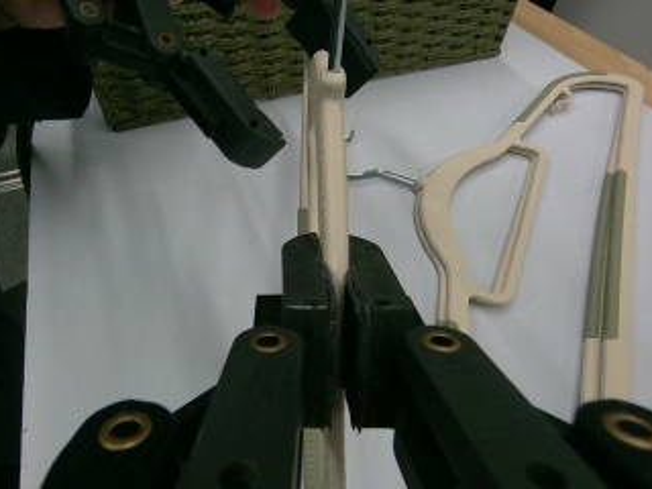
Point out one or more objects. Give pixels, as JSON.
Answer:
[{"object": "cream hanger", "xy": [327, 192]}]

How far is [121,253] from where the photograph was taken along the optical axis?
0.27m

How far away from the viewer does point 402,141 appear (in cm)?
35.4

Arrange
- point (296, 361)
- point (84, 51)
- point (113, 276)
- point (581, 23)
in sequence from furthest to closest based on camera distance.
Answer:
point (581, 23) → point (113, 276) → point (84, 51) → point (296, 361)

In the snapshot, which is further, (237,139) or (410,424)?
(237,139)

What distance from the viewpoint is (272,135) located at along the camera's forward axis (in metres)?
0.14

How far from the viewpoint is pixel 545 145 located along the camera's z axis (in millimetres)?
358

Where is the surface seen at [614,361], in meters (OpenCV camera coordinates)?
(0.143, 0.058, 0.232)

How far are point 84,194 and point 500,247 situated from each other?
284 millimetres

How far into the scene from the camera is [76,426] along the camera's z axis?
20.1cm

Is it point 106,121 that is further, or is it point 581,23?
point 581,23

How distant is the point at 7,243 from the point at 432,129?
124.4 cm

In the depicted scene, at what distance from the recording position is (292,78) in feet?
1.24

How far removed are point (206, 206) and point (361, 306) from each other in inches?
9.43

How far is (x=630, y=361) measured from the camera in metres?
0.24

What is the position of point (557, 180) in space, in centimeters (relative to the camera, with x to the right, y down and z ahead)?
(16.5, -4.6, 33.1)

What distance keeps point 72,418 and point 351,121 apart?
0.945 ft

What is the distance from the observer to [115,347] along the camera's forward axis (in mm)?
228
